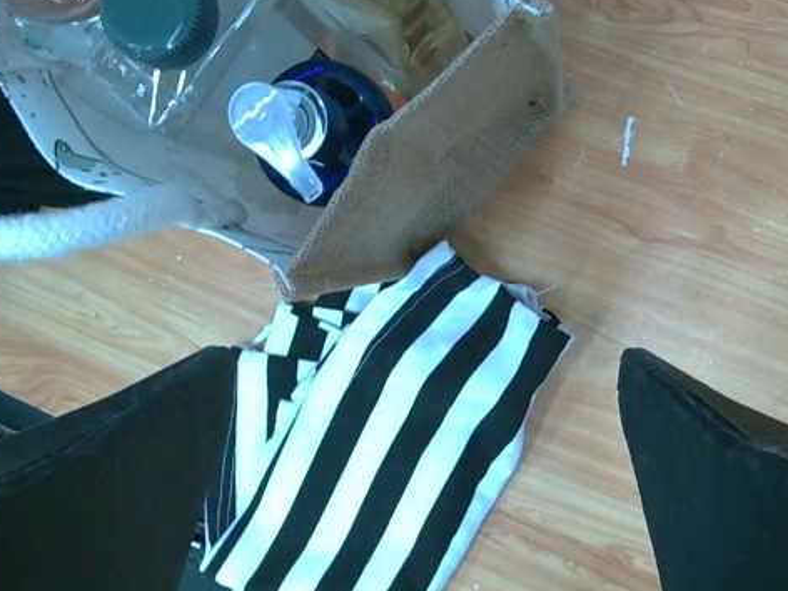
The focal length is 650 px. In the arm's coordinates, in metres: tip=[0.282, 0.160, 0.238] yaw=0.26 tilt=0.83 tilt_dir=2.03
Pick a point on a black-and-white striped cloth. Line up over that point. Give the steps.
Black-and-white striped cloth: at (386, 396)
Going straight down, the gripper lands at: (518, 294)
Gap right in the image ≈ -0.073 m
Gap up in the image ≈ -0.058 m
Image right, in the arm's axes = (cos(yaw), sin(yaw)) = (cos(0.26), sin(0.26)) = (0.966, 0.257)
Image up, in the arm's axes = (-sin(yaw), cos(yaw)) = (-0.257, 0.966)
Move = gap right * image right + gap up * image up = -0.073 * (0.966, 0.257) + (-0.058) * (-0.257, 0.966) = (-0.056, -0.075) m
Target = tip + move = (0.282, 0.160) + (-0.056, -0.075) = (0.226, 0.085) m
Distance to move = sqrt((-0.056)^2 + (-0.075)^2) = 0.094 m
Already lined up (within 0.02 m)? 0.094 >= 0.02, so no
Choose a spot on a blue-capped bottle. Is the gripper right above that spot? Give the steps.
Blue-capped bottle: at (306, 124)
Going straight down, the gripper lands at: (518, 294)
Gap right in the image ≈ -0.056 m
Gap up in the image ≈ 0.068 m
Image right, in the arm's axes = (cos(yaw), sin(yaw)) = (cos(0.26), sin(0.26)) = (0.966, 0.257)
Image up, in the arm's axes = (-sin(yaw), cos(yaw)) = (-0.257, 0.966)
Move = gap right * image right + gap up * image up = -0.056 * (0.966, 0.257) + 0.068 * (-0.257, 0.966) = (-0.072, 0.051) m
Target = tip + move = (0.282, 0.160) + (-0.072, 0.051) = (0.210, 0.211) m
Distance to move = sqrt((-0.072)^2 + 0.051^2) = 0.088 m
Lined up (within 0.02 m)? 0.088 >= 0.02, so no
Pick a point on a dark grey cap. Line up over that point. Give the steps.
Dark grey cap: at (157, 4)
Going straight down, the gripper lands at: (518, 294)
Gap right in the image ≈ -0.097 m
Gap up in the image ≈ 0.103 m
Image right, in the arm's axes = (cos(yaw), sin(yaw)) = (cos(0.26), sin(0.26)) = (0.966, 0.257)
Image up, in the arm's axes = (-sin(yaw), cos(yaw)) = (-0.257, 0.966)
Move = gap right * image right + gap up * image up = -0.097 * (0.966, 0.257) + 0.103 * (-0.257, 0.966) = (-0.120, 0.075) m
Target = tip + move = (0.282, 0.160) + (-0.120, 0.075) = (0.162, 0.235) m
Distance to move = sqrt((-0.120)^2 + 0.075^2) = 0.142 m
Already lined up (within 0.02 m)? 0.142 >= 0.02, so no
